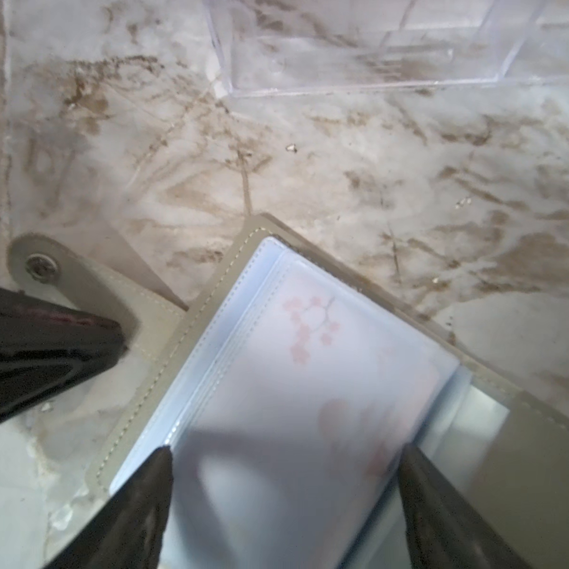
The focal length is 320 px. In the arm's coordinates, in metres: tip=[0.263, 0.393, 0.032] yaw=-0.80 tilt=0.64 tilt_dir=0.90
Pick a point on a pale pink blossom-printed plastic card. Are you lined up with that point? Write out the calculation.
Pale pink blossom-printed plastic card: pixel (307, 386)
Spot straight below the gripper: (288, 464)
Error right in the picture ≈ 0.005 m
Error up in the picture ≈ 0.021 m
Picture right, in the arm's axes = (cos(yaw), sin(yaw)) = (cos(-0.80), sin(-0.80)) = (0.697, -0.717)
Picture up, in the arm's axes = (-sin(yaw), cos(yaw)) = (0.717, 0.697)
Move = error right * picture right + error up * picture up = 0.005 * (0.697, -0.717) + 0.021 * (0.717, 0.697) = (0.019, 0.011) m
Goal = tip + move = (0.263, 0.393) + (0.019, 0.011) = (0.282, 0.404) m
Distance to move = sqrt(0.019^2 + 0.011^2) = 0.022 m
Lined up (within 0.02 m)? 0.022 >= 0.02, so no
